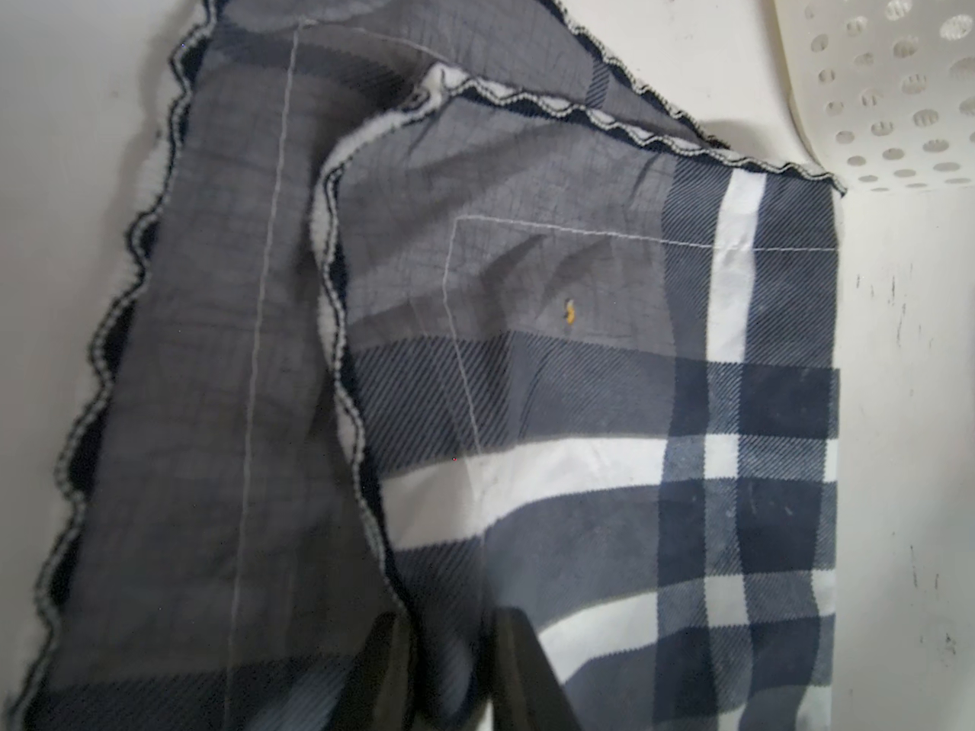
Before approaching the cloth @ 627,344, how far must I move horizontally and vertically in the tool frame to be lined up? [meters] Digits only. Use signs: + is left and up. [-0.043, 0.029]
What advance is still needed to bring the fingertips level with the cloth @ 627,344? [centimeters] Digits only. 5.2
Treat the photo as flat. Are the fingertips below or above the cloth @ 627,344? below
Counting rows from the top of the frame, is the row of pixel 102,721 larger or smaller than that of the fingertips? larger
